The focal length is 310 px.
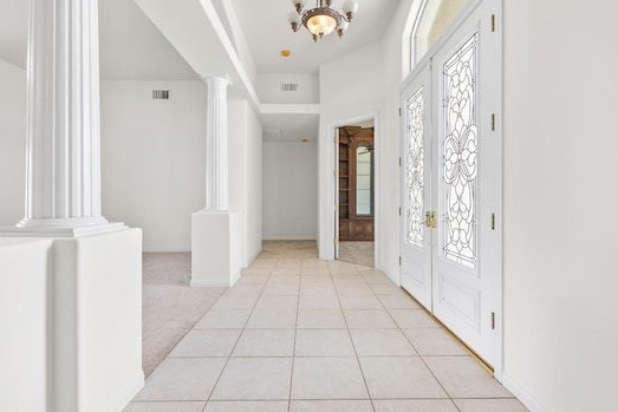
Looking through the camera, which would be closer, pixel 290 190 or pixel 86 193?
pixel 86 193

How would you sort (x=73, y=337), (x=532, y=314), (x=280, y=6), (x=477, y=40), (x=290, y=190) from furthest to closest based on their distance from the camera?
(x=290, y=190) > (x=280, y=6) > (x=477, y=40) > (x=532, y=314) > (x=73, y=337)

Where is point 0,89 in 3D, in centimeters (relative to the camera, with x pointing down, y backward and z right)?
(-220, -591, -577)

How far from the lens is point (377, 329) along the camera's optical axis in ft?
9.07

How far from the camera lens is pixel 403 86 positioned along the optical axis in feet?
12.8

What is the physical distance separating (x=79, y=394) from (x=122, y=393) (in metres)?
0.38

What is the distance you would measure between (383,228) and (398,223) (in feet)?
2.40

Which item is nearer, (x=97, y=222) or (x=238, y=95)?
(x=97, y=222)

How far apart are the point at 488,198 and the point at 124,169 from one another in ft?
23.2

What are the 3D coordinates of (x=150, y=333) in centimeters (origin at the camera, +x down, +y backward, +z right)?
(111, -276, -137)

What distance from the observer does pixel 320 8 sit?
2.99 metres

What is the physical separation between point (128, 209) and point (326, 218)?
14.3 feet

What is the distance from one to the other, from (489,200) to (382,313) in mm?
1644

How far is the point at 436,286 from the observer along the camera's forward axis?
2954 millimetres

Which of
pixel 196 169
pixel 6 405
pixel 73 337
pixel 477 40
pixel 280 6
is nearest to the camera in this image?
pixel 6 405

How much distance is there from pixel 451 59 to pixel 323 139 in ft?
11.2

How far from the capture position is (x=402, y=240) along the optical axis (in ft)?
13.3

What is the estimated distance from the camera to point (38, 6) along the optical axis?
1459 mm

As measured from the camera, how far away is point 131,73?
658 centimetres

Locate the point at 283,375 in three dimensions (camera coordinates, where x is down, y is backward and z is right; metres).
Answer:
(1.10, -2.04, -0.17)

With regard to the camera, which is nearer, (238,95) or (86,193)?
(86,193)

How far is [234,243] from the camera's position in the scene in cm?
444

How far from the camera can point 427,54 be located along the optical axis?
308cm
